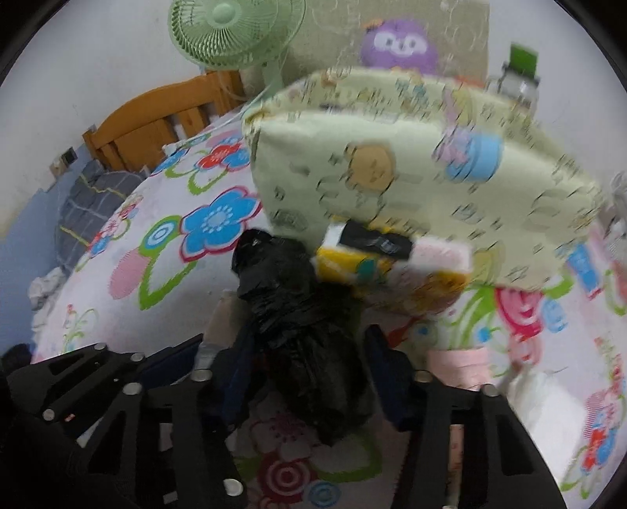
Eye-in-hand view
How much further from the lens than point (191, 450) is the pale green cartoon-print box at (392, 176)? about 0.045 meters
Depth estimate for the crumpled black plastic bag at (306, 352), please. about 0.101 meters
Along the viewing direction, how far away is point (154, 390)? about 0.064 meters
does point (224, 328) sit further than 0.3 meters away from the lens no
